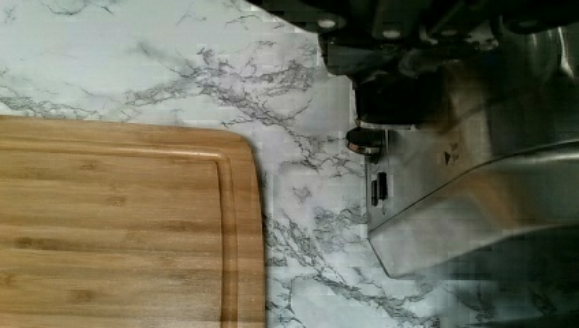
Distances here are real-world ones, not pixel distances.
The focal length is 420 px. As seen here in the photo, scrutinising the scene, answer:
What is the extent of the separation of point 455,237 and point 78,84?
28.2cm

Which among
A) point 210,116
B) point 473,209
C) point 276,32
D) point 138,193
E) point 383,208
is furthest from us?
point 276,32

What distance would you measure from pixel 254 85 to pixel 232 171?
7.9 cm

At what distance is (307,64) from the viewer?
1.108 feet

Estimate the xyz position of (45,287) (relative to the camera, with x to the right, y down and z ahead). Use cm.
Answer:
(-14.8, 7.6, 24.9)

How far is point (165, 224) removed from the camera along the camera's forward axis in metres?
0.27

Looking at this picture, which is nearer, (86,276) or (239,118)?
(86,276)

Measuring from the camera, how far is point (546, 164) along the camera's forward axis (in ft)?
0.44

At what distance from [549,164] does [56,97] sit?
12.37 inches

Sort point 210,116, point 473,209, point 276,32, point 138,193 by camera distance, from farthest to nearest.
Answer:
point 276,32
point 210,116
point 138,193
point 473,209

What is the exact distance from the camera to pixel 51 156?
0.903ft

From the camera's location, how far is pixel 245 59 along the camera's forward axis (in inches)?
13.16

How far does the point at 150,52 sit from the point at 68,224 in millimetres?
144

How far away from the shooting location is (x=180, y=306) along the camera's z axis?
252mm

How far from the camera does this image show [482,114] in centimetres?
15.2

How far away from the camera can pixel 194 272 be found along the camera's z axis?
0.852ft

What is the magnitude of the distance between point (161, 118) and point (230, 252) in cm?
11.5

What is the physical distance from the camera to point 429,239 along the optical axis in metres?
0.19

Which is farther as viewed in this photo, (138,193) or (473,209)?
(138,193)

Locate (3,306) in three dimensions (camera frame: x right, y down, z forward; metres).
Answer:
(-0.170, 0.085, 0.243)

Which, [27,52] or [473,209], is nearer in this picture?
[473,209]

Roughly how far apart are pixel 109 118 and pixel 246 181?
0.11 m

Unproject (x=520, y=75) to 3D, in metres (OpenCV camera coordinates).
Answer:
(0.077, -0.029, 0.144)
